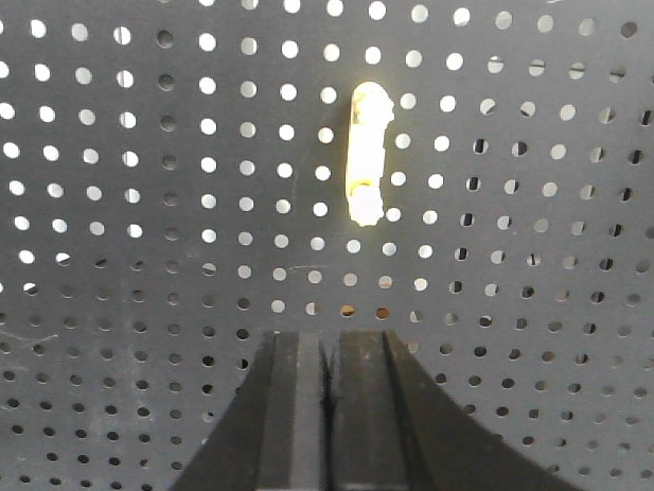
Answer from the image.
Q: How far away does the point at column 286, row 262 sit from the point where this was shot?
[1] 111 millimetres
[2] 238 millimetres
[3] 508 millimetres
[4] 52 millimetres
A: [2] 238 millimetres
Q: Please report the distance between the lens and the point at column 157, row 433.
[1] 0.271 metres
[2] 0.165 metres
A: [1] 0.271 metres
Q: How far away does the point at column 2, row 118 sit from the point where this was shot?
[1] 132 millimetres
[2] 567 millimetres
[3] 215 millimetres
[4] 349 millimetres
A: [3] 215 millimetres
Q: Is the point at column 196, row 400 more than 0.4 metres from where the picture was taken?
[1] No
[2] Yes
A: [1] No
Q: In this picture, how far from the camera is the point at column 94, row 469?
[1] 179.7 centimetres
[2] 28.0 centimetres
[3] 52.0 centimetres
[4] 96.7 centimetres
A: [2] 28.0 centimetres
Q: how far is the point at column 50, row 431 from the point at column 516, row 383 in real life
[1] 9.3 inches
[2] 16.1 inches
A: [1] 9.3 inches
